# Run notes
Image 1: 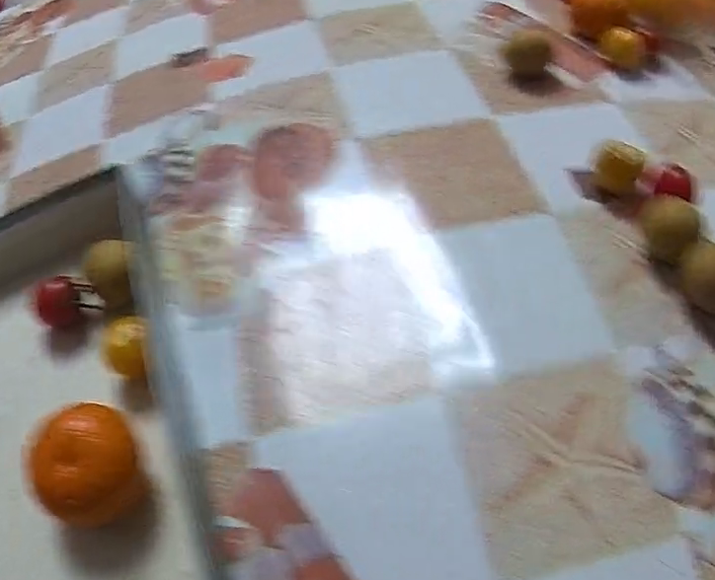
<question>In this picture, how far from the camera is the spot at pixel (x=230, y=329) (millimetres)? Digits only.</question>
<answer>222</answer>
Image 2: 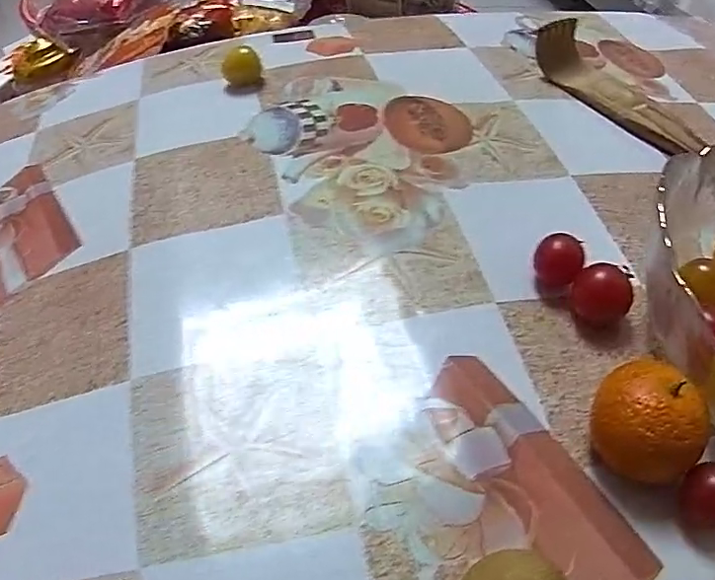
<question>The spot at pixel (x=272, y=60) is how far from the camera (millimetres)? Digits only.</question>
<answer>342</answer>
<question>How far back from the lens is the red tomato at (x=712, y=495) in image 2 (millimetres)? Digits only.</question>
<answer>146</answer>
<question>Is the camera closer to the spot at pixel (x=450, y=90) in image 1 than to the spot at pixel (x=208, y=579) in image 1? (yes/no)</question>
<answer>no</answer>
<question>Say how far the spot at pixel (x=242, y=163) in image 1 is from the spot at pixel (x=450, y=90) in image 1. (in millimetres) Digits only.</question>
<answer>107</answer>
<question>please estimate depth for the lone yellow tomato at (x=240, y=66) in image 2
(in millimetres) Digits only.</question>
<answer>314</answer>
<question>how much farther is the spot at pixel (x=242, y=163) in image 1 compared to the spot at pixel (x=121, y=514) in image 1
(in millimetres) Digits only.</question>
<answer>99</answer>
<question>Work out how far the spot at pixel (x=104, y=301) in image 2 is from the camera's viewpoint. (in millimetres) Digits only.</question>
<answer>220</answer>
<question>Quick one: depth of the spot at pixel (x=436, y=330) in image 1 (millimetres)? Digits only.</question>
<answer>210</answer>
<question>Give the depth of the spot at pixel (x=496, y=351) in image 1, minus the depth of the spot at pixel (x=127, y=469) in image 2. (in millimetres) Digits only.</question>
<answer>30</answer>
